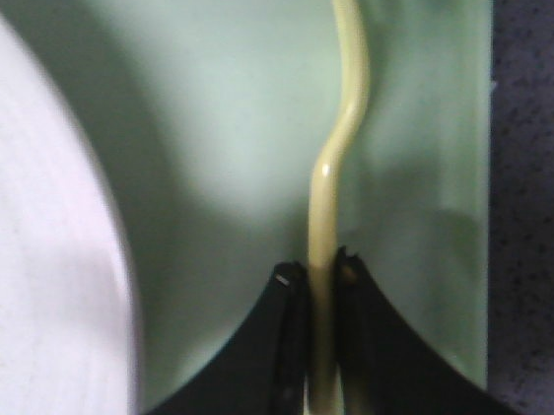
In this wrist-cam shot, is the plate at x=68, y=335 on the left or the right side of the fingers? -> Left
